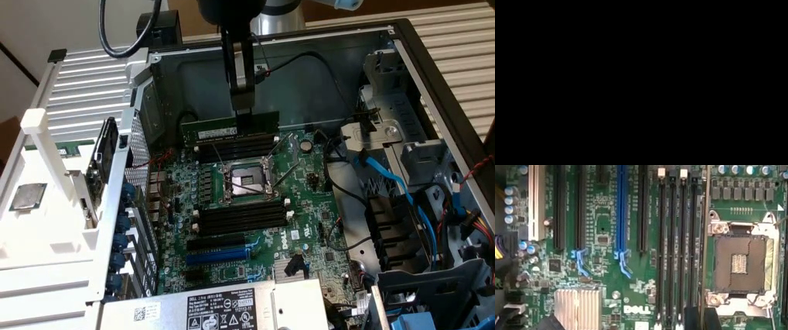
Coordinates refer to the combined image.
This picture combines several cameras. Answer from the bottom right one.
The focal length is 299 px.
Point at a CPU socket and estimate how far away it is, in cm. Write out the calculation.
Pixel: (741, 264)
Opposite edges: (740, 313), (743, 223)
Size in the image = √((743 - 740)² + (313 - 223)²) = 90 px
True size ≈ 8.8 cm
Distance from the camera = focal length · true size / size in the image = 299 · 8.8 / 90 = 29.2 cm
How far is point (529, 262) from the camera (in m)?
0.296
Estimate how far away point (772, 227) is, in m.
0.293
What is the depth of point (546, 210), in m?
0.294
